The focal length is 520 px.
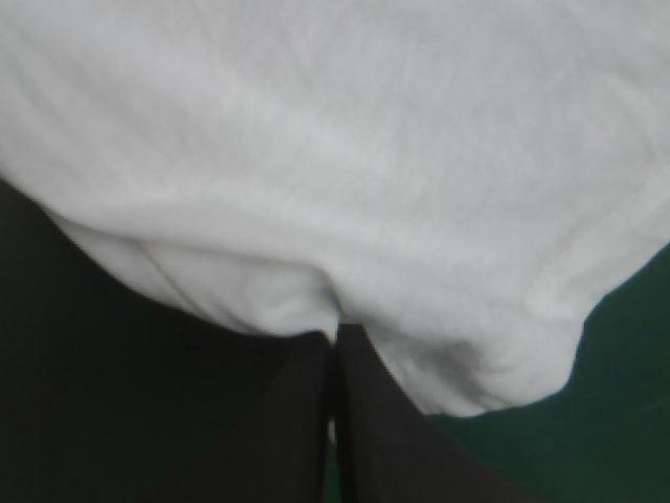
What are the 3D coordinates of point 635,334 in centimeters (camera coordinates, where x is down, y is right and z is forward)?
(3.3, 9.2, 15.9)

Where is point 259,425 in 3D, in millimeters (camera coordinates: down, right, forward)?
(29, -11, 76)

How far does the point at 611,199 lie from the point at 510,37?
49 millimetres

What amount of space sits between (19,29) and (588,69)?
0.119 m

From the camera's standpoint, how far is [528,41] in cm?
11.7

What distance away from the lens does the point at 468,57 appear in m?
0.115

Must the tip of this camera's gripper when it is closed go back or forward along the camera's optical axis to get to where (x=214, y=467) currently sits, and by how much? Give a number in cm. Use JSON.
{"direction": "back", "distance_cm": 5.5}

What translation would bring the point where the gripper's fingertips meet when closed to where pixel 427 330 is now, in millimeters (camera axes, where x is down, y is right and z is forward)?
(-7, 21, 2)

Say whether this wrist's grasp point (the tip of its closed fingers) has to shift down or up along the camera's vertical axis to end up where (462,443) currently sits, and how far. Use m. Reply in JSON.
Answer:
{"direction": "down", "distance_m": 0.034}

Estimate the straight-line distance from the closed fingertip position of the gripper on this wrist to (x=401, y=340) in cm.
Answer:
1.6

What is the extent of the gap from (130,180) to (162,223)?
0.034 feet

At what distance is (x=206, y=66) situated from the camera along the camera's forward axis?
0.101 metres

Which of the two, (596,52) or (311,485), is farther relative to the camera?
(596,52)

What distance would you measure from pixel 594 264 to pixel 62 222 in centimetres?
12.5

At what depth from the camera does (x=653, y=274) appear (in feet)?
0.501

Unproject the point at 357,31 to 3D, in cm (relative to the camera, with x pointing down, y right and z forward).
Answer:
(-4.0, 0.6, 10.8)

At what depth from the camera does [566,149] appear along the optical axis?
12.4cm

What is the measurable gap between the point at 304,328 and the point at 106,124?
58 millimetres

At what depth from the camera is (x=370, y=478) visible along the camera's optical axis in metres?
0.063

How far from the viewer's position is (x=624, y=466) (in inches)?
6.81

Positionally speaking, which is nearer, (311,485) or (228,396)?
(311,485)

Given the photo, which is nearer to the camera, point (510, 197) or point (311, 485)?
point (311, 485)

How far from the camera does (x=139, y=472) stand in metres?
0.137

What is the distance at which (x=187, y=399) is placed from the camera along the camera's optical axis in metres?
0.133

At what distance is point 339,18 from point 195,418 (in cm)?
10.4
